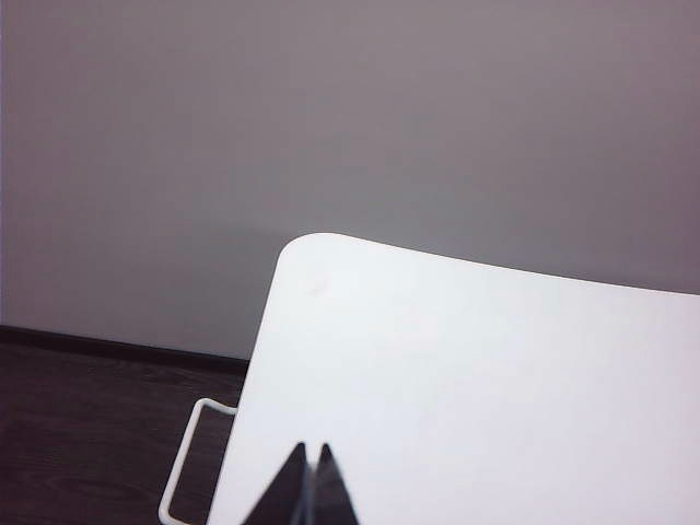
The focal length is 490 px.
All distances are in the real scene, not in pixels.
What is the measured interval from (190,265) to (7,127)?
0.388 meters

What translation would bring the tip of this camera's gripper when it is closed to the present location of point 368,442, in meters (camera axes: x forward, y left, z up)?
(0.226, -0.015, -0.077)

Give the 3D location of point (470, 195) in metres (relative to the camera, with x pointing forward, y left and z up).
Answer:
(0.851, -0.191, 0.118)

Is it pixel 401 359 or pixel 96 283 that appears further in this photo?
pixel 96 283

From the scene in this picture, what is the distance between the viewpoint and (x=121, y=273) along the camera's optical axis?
105.0 cm

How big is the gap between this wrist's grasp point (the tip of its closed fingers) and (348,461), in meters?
0.229

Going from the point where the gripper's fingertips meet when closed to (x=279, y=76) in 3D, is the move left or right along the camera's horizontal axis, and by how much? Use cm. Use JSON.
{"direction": "left", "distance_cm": 11.1}

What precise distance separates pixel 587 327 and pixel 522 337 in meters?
0.068

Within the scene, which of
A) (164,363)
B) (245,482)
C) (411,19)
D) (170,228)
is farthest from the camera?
(164,363)

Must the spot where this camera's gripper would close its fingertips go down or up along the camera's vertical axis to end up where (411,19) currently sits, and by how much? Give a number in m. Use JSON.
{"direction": "up", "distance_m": 0.373}

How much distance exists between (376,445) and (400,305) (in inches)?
5.46

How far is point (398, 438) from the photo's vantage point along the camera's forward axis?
1.071ft

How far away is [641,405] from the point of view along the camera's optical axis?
1.238 feet

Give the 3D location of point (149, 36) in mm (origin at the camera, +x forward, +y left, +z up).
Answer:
(733, 308, 334)

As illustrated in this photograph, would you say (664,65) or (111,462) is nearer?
(664,65)

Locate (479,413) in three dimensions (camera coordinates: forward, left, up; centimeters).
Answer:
(35.1, -8.5, -10.6)

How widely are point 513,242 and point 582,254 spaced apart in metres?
0.127

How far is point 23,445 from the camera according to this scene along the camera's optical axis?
1.035 meters

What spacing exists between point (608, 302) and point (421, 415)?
0.239 meters

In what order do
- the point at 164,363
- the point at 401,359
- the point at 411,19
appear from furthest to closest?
1. the point at 164,363
2. the point at 411,19
3. the point at 401,359

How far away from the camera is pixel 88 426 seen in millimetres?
1086

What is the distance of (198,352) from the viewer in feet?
3.930

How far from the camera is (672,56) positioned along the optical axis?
0.682 meters

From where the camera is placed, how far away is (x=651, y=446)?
34.9 cm

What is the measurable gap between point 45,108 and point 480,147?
716mm

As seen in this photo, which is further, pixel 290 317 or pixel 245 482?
pixel 290 317

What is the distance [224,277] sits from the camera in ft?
3.375
